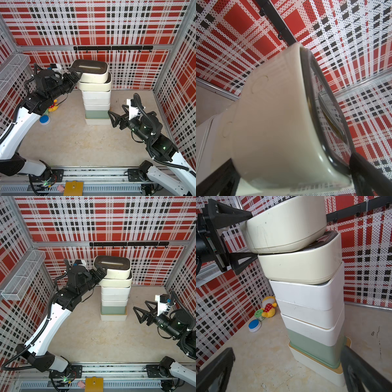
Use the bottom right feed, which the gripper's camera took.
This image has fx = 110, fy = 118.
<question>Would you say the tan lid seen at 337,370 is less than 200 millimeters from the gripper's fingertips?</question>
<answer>no</answer>
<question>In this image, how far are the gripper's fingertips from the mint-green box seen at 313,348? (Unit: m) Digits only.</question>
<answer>0.301</answer>
